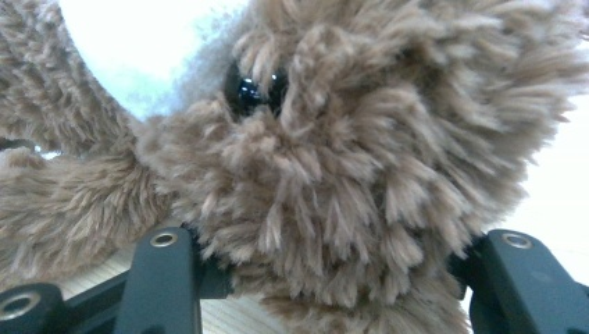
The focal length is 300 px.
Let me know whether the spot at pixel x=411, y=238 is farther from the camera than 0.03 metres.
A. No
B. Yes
B

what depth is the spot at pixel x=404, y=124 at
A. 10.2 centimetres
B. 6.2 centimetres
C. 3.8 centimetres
B

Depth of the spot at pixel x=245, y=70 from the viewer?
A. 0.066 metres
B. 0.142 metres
A

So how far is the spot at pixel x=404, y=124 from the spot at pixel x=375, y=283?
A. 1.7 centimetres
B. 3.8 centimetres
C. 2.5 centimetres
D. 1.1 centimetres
B

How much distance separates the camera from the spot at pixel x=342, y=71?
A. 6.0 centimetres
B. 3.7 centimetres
A

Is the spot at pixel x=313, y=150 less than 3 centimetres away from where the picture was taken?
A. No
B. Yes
A

